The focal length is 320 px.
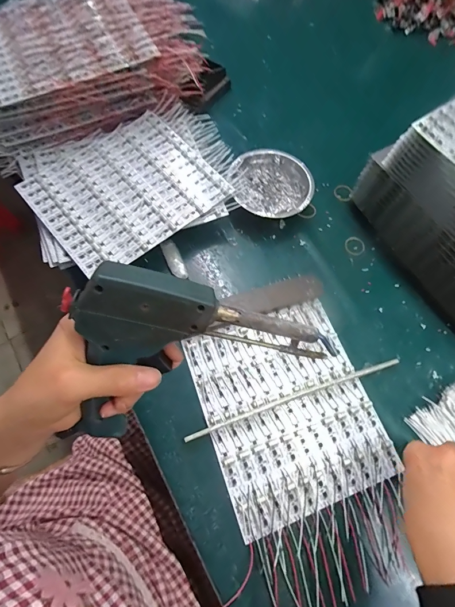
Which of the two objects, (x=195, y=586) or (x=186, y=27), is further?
(x=186, y=27)

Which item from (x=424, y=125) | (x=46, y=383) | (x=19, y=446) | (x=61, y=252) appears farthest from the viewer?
(x=61, y=252)

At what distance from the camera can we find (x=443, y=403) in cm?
39.5

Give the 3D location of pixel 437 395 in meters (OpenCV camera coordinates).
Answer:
(0.263, 0.116, 0.403)

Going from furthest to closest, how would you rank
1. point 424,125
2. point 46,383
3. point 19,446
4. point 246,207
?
point 246,207 > point 424,125 > point 19,446 > point 46,383

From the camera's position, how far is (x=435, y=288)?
45.8 centimetres

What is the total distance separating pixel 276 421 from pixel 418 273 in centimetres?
30.1

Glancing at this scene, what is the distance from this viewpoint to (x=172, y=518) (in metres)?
0.421

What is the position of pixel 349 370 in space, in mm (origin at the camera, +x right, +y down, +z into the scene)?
(155, 85, 409)

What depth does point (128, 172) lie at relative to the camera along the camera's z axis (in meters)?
0.456

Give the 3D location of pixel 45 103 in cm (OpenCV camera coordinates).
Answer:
(-25.1, -27.6, 44.3)

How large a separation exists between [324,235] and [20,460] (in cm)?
45.6

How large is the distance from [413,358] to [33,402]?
430mm

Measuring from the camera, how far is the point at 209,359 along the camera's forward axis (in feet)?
1.340

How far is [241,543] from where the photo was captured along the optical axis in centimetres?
33.2

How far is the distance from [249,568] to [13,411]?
0.892ft

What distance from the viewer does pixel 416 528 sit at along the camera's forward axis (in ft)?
0.831

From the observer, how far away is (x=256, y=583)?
1.031 ft

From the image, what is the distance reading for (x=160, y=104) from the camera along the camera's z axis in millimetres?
497

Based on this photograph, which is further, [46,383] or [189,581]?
[189,581]

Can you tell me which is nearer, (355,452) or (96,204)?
(355,452)

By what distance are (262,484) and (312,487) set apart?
0.055 metres

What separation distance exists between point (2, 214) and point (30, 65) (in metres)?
0.856
